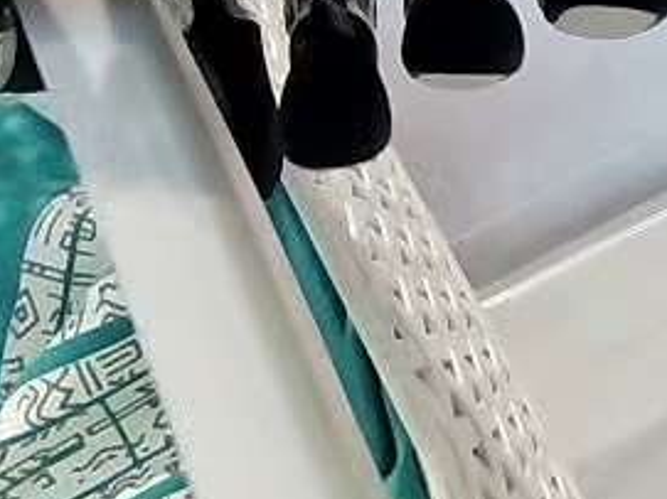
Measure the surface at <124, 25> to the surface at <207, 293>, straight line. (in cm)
3.2

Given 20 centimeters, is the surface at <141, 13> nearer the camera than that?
yes

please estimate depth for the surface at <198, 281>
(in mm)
78

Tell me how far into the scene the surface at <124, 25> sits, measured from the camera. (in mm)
85

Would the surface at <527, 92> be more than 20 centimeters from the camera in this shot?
yes

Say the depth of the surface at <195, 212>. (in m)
0.080

